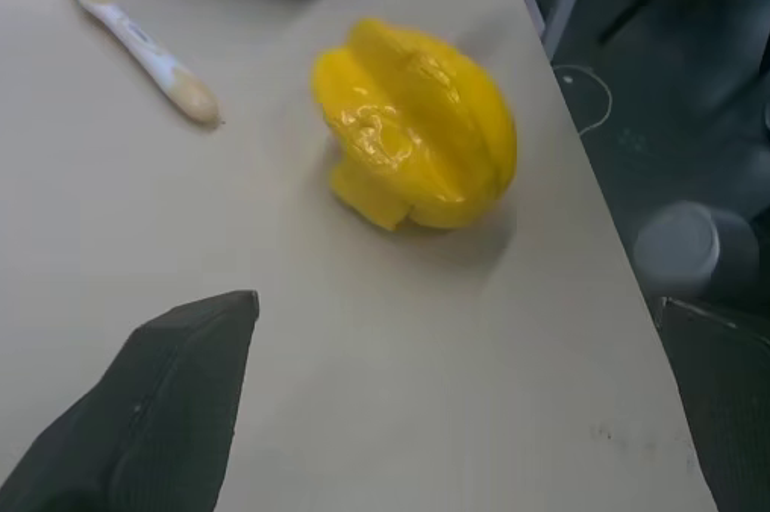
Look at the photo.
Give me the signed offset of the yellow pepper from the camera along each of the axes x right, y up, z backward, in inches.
(0.0, 2.5, -9.6)
